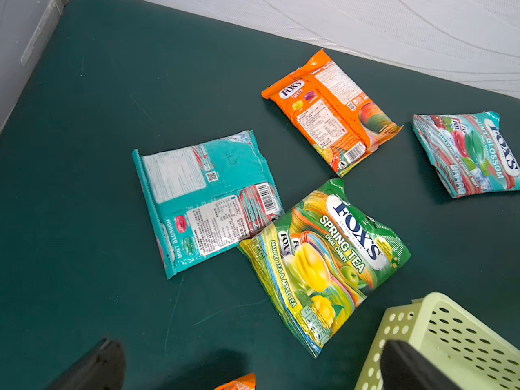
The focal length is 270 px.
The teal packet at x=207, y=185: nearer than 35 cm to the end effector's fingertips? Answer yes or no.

Yes.

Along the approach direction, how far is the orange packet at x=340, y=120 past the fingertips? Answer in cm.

32.8 cm.

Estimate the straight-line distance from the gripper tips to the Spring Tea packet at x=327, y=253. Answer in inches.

9.2 in.

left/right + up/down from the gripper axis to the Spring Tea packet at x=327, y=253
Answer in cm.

Right by 8.4 cm / down by 10.3 cm.

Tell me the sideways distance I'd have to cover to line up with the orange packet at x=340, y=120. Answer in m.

Right by 0.122 m.

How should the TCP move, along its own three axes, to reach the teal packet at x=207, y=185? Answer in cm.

Left by 5.2 cm / down by 3.8 cm / forward by 22.4 cm.

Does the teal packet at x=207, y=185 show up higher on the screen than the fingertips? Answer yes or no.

Yes.

